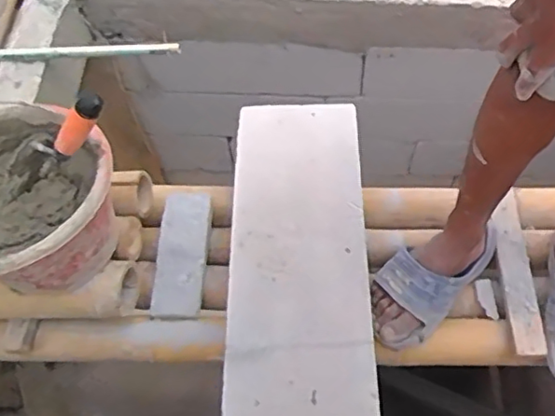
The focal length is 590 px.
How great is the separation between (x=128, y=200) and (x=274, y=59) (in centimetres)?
75.5

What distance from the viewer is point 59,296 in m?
0.825

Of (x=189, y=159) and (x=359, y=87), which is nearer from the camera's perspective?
(x=359, y=87)

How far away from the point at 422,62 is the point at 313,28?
0.959ft

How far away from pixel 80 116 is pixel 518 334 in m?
0.637

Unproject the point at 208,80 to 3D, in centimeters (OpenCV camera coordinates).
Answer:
(-17.8, -33.3, 155.8)

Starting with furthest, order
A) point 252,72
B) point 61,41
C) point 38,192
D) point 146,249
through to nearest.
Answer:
point 252,72
point 61,41
point 146,249
point 38,192

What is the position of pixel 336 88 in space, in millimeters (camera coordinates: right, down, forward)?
(161, -326, 1580)

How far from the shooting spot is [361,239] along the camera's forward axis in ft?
2.837

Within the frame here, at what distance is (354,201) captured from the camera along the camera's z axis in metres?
0.894

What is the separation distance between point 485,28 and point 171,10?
0.765m

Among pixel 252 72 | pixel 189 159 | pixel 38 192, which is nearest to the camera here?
pixel 38 192

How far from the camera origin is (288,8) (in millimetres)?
1387

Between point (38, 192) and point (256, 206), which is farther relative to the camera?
point (256, 206)

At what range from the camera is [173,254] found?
932 millimetres

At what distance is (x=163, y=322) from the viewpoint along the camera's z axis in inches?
35.15

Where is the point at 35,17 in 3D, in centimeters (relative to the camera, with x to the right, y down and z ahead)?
(-50.7, -40.4, 130.1)

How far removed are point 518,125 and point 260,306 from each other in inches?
16.41

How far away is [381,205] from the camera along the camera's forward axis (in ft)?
3.225

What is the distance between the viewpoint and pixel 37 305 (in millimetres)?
839

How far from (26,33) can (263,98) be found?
23.91 inches

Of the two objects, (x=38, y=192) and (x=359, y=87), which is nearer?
(x=38, y=192)

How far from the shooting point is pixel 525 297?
2.703 ft
